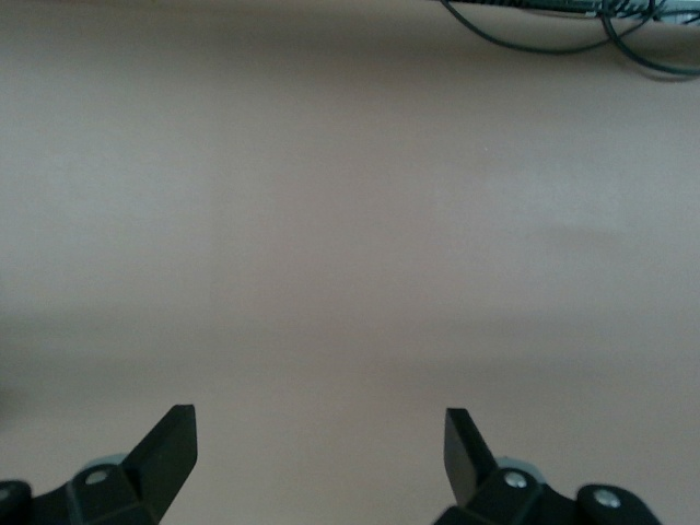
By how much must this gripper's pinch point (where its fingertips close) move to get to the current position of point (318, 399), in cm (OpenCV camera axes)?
(-3.4, 12.0, 39.7)

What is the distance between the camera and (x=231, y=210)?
1.763ft

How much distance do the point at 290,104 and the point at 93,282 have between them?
1.102 feet

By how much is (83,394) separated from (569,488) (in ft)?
2.21

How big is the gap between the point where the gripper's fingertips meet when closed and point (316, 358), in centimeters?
40.0

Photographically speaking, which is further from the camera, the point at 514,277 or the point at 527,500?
the point at 514,277

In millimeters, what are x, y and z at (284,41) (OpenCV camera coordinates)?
(-85, -281, 529)

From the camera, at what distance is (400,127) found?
54.6 cm

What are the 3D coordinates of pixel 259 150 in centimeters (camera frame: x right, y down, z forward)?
(-11.8, -14.4, 53.5)

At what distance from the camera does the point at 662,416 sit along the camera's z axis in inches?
23.55

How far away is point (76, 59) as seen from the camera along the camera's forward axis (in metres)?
0.51

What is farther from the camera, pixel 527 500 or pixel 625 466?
pixel 625 466

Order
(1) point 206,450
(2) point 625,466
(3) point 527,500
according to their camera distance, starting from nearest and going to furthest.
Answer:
1. (3) point 527,500
2. (1) point 206,450
3. (2) point 625,466

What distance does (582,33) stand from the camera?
55.6 centimetres

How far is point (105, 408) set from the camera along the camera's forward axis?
0.54m

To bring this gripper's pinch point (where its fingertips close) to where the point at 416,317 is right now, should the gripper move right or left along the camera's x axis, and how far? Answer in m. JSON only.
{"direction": "right", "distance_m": 0.095}

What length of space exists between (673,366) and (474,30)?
1.775 feet

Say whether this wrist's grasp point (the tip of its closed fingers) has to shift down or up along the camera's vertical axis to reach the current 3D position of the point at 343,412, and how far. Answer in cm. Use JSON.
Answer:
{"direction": "down", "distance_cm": 13.9}

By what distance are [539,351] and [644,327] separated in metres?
0.16

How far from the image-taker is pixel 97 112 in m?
0.52

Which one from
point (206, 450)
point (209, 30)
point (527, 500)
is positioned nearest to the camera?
point (527, 500)

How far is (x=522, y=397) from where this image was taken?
0.58m

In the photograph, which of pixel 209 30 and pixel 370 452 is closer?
pixel 209 30

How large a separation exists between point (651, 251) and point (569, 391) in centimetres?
22.5

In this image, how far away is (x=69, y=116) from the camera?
51.6 cm

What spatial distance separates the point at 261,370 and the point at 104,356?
0.20m

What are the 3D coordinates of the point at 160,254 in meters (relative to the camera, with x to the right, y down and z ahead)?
(-0.244, -0.013, 0.535)
